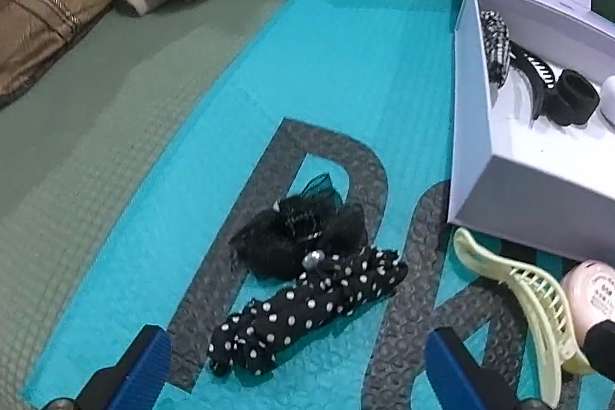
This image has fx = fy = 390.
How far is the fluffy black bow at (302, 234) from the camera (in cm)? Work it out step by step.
Actual size ≈ 6.4 cm
Endpoints: (245, 269), (355, 203)
Size in the image = √((355 − 245)² + (269 − 203)²) = 128 px
Distance from the camera = focal length × actual size ÷ size in the image = 390 × 6.4 ÷ 128 = 19.5 cm
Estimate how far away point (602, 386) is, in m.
0.16
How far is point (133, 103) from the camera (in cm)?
26.8
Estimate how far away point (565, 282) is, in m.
0.18
